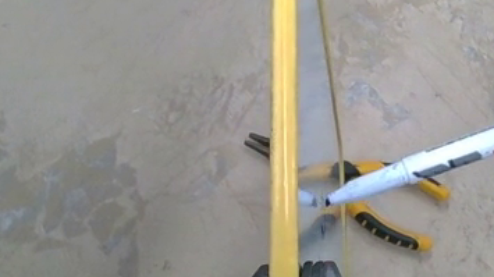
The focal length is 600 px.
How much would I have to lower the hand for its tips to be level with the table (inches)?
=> The tips are 10.5 inches up.
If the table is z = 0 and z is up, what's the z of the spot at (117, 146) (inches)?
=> It's 0.0 inches up.
